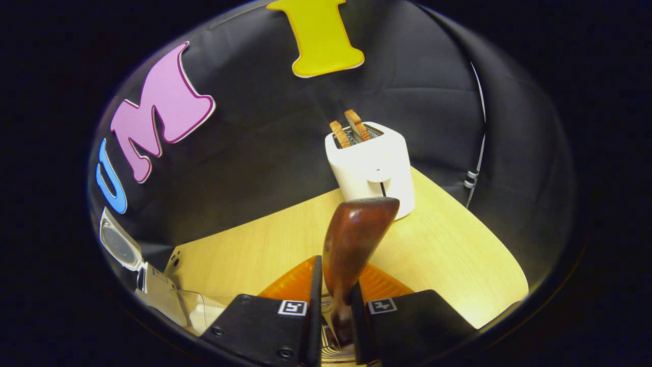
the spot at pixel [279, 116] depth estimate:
28.9 centimetres.
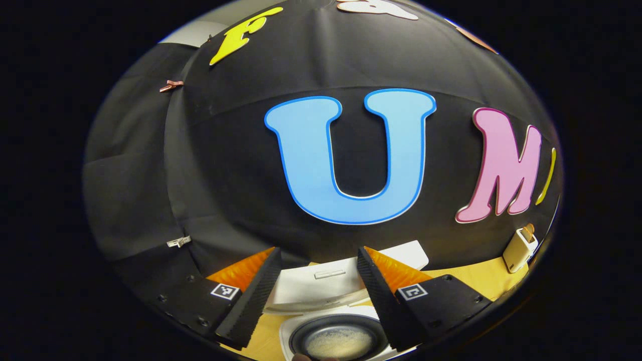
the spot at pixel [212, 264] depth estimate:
49.6 centimetres.
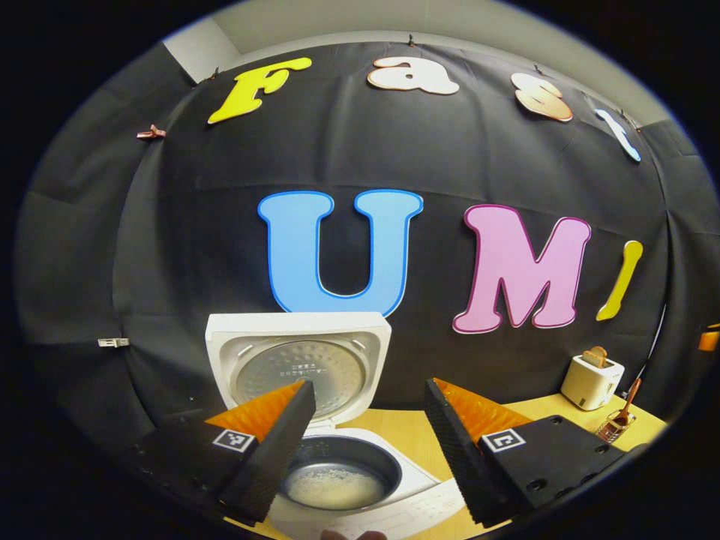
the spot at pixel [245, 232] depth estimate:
48.9 centimetres.
